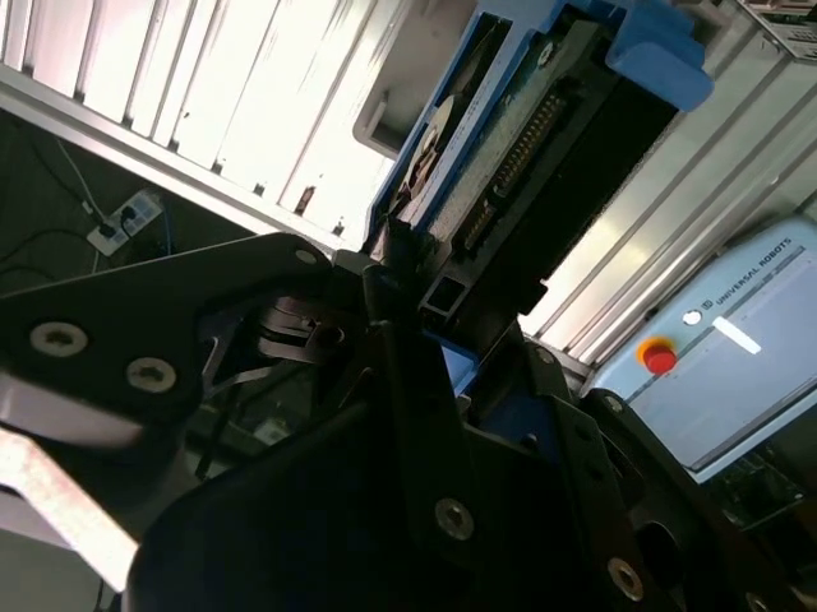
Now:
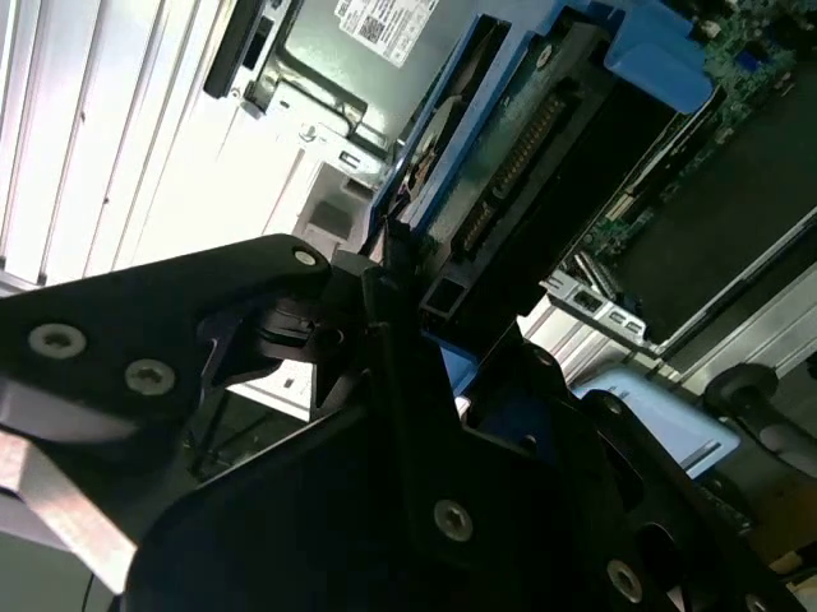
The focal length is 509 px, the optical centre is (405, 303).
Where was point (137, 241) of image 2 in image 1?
[205, 35]
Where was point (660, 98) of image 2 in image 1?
on the gripper
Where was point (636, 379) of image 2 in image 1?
[815, 230]
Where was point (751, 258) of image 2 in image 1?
out of view
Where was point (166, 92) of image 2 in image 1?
out of view
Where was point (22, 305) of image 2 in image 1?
on the gripper
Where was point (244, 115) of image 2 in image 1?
out of view
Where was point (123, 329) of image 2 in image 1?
on the gripper
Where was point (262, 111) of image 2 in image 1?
out of view
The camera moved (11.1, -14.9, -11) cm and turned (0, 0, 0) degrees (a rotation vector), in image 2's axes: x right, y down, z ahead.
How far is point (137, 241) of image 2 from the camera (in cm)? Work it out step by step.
Same point in image 1: (205, 35)
Lens distortion: small
Corrected for the turn = (205, 35) rotated by (0, 0, 0) degrees = (205, 35)
Parallax in y = 35 - 241 = -206 px
Pixels from centre = 35 - 303 = -268 px
Depth = (focal length × move down - pixels from centre × move ahead) / parallax = (509 × (-14.9) - (-268) × (-11)) / (-206) = (-7584.1 - 2948) / (-206) = -10532.1 / (-206) = 51.1 cm
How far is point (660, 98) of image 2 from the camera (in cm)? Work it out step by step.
Same point in image 1: it moves with the camera, so can't triangulate
Depth by eye ≈ 8.9 cm
